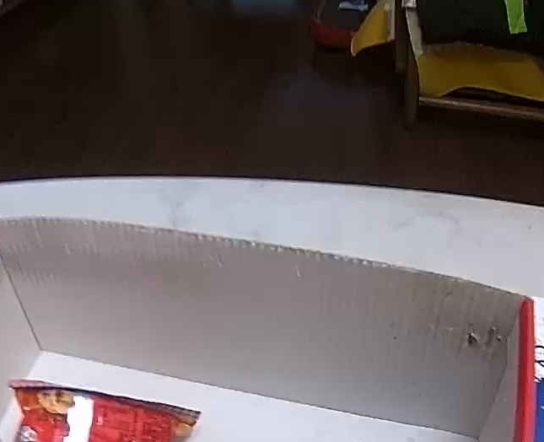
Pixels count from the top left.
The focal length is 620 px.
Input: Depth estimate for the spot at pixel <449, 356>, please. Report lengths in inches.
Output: about 11.4 in
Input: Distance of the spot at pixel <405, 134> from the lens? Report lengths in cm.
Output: about 197.6 cm
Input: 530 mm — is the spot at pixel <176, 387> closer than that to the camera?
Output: yes
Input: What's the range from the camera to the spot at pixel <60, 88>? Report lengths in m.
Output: about 2.445 m
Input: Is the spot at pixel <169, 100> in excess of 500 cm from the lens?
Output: no
